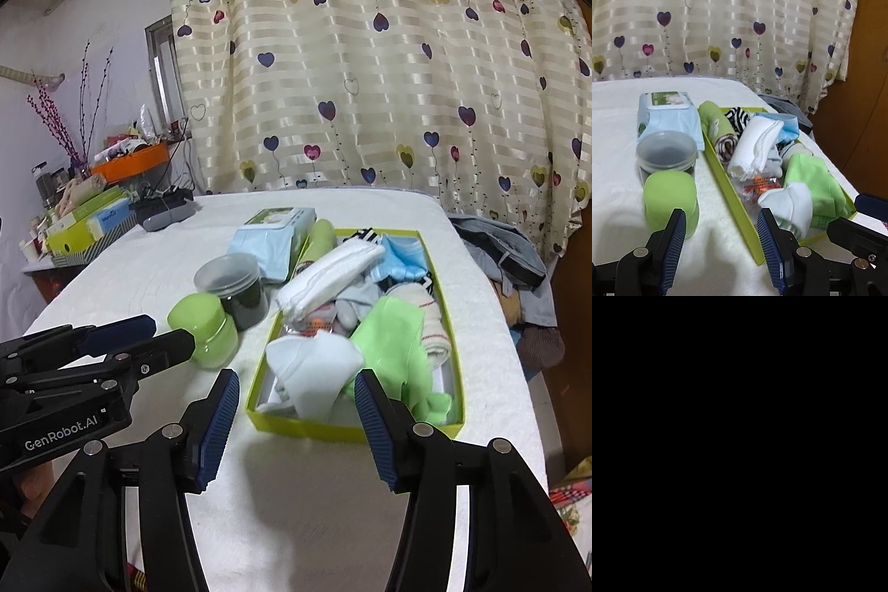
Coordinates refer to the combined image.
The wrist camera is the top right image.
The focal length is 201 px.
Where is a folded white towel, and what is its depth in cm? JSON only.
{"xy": [757, 142], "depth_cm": 22.7}
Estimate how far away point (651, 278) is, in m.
0.067
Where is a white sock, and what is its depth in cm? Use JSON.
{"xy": [789, 204], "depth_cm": 17.9}
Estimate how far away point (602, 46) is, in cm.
53.4
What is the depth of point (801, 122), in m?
0.730
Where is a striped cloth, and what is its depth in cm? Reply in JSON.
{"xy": [737, 116], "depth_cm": 33.8}
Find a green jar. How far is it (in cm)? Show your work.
Pixel: (671, 201)
Endpoints: (643, 204), (698, 204)
Apparent span = 698 - 643 = 55 px
True span ≈ 4.8 cm
Distance = focal length · true span / apparent span = 201 · 4.8 / 55 = 17.5 cm
